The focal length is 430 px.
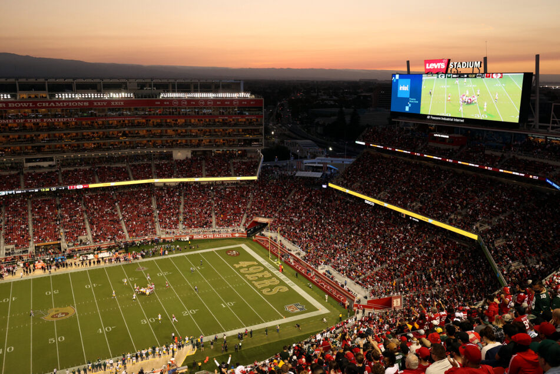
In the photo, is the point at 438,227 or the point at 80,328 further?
the point at 438,227

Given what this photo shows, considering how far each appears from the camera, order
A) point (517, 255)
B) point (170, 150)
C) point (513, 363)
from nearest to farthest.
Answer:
point (513, 363) < point (517, 255) < point (170, 150)

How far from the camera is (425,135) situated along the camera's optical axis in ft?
142

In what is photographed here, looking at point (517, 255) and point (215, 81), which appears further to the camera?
point (215, 81)

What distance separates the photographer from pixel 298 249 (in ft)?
133

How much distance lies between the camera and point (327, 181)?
174 feet

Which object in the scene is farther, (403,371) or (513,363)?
(403,371)

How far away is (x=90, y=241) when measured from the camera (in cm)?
4228

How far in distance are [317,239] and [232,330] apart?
47.8 feet

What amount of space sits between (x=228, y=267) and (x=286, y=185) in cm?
1677

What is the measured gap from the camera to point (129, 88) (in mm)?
53375

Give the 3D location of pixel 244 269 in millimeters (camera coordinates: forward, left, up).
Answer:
(38156, 3186, -7339)

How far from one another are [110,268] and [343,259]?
20543 millimetres

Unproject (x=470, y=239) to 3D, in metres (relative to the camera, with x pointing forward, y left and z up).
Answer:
(32.59, -14.46, -3.99)

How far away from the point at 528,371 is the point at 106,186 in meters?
50.0

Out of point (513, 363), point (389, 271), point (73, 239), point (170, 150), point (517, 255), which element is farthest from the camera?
point (170, 150)

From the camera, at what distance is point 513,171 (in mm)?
32000

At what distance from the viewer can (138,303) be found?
3206 centimetres

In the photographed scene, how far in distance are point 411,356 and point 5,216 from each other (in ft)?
152

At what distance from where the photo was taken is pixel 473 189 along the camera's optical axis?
3528cm

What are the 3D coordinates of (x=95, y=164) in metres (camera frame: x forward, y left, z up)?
(50.50, 21.71, 2.66)

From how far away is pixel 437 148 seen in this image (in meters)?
39.8

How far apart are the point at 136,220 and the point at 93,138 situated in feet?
38.2
